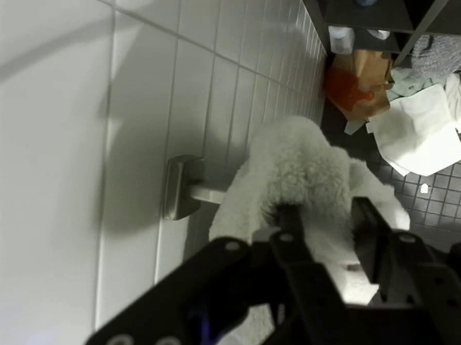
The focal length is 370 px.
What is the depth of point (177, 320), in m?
0.09
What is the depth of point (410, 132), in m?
1.38
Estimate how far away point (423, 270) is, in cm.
10.2
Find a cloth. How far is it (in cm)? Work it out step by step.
Location: (414, 129)
Edge pixels: (403, 97), (431, 173)
Apparent size = sqrt((431 - 403)^2 + (173 - 97)^2) = 81 px
Actual size ≈ 30.3 cm
Depth = focal length * actual size / apparent size = 370 * 30.3 / 81 = 138.4 cm
